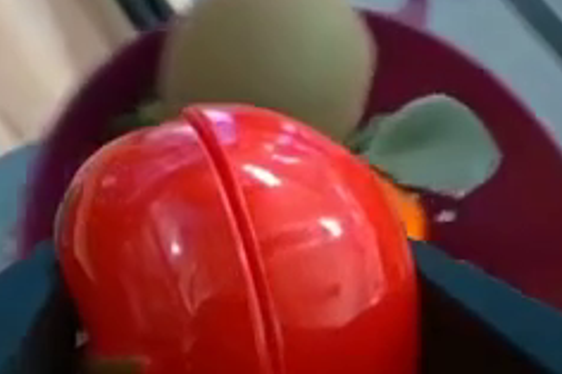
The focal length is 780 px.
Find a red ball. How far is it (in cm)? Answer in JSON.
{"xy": [239, 320], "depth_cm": 8.5}
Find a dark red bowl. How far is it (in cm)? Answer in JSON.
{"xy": [527, 241], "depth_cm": 21.7}
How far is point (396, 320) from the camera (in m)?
0.091
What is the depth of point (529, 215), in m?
0.217
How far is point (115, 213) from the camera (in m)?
0.093
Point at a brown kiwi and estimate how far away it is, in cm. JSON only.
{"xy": [275, 36], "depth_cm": 17.2}
